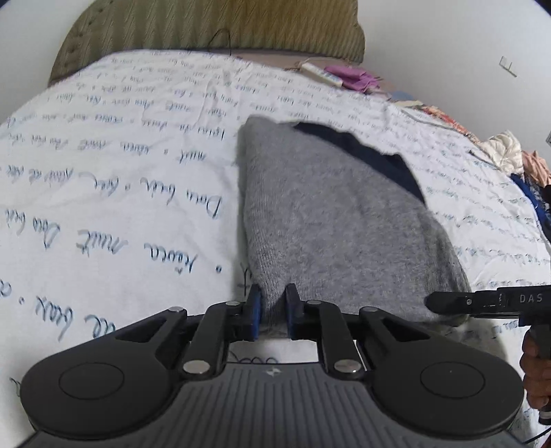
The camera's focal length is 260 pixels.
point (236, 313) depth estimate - 0.100 m.
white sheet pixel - (120, 179)
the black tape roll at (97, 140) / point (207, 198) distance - No black tape roll in this image.
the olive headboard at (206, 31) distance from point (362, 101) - 0.673 m.
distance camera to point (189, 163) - 0.255 m.
